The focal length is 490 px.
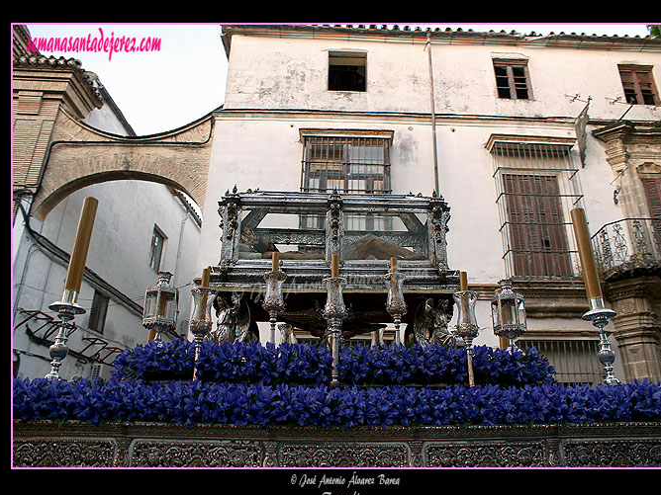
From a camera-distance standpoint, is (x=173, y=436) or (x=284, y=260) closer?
(x=173, y=436)

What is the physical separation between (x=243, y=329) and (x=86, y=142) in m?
7.94

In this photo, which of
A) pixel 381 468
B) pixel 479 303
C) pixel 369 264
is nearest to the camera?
pixel 381 468

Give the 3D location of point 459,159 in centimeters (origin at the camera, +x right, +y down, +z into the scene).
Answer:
(294, -200, 1116)

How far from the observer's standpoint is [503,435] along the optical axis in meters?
3.09

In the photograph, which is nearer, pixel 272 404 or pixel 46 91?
pixel 272 404

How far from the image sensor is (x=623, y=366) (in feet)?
30.9

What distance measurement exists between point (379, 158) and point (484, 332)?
4344mm

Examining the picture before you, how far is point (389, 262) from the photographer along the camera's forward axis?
15.4 ft

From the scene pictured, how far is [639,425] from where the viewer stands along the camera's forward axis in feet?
10.1

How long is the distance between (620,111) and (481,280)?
243 inches

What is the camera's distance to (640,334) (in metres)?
9.35

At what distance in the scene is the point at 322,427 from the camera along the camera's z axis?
3069mm

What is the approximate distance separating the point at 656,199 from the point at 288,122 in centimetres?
848

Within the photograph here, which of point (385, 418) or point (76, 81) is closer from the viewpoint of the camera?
point (385, 418)

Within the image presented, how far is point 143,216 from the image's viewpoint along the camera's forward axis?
14.9 meters

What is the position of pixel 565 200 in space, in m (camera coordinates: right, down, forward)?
(5.21, -1.05, 10.82)

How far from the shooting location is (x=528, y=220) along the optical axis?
419 inches

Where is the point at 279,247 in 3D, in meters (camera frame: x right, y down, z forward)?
(-0.51, 0.00, 5.03)

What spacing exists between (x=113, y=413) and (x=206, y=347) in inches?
35.3

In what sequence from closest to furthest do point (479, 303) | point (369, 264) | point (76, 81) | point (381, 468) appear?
point (381, 468) < point (369, 264) < point (479, 303) < point (76, 81)

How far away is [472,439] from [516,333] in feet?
5.14

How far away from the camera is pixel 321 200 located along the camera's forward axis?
5207mm
